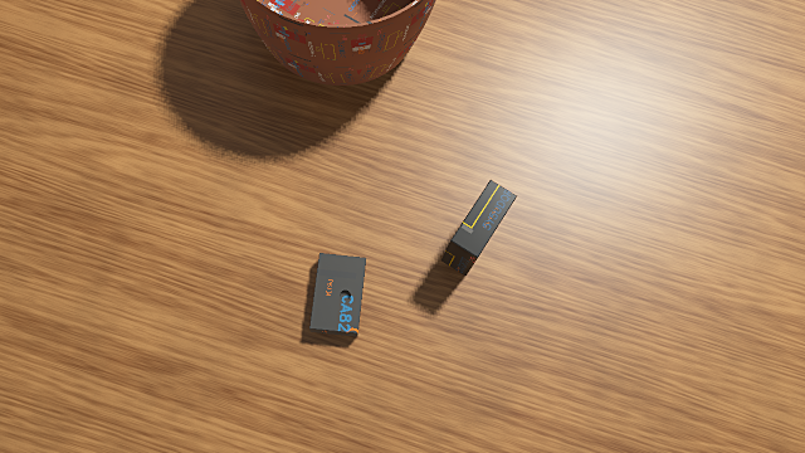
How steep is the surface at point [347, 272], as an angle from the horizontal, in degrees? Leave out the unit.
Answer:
0
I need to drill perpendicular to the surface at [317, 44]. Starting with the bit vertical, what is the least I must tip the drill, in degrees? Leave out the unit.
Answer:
86
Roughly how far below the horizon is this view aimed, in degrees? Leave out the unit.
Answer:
72
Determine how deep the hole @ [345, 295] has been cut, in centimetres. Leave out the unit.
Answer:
0.4
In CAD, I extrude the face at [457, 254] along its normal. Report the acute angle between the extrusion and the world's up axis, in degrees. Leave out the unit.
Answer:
90
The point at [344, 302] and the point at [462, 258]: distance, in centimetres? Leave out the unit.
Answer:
10.0
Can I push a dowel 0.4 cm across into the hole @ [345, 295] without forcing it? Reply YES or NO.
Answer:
YES
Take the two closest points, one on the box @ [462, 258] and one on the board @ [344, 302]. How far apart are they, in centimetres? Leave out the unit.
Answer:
6.3
